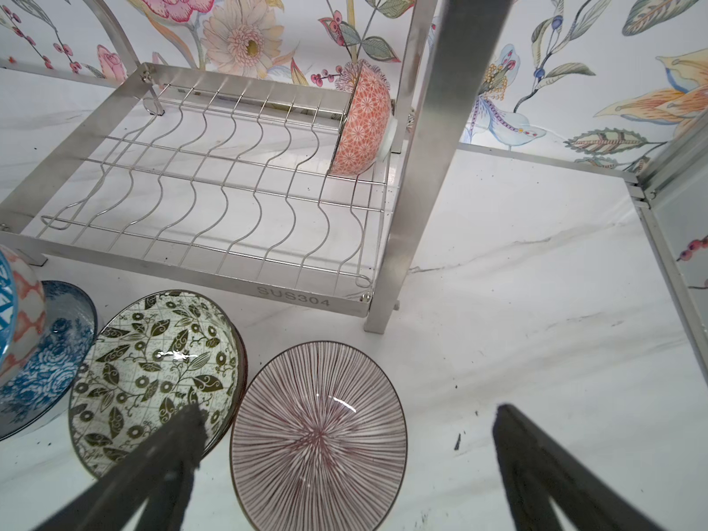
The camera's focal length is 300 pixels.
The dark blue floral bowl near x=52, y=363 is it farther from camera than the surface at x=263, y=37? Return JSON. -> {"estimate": false}
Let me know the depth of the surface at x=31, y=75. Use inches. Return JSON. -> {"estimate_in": 19.1}
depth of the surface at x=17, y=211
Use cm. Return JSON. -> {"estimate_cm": 28.5}
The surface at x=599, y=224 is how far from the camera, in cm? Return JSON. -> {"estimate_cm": 39.4}
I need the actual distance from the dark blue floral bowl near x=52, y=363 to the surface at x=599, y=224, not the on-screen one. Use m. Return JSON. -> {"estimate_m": 0.624}
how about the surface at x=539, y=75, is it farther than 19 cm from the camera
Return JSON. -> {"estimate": true}
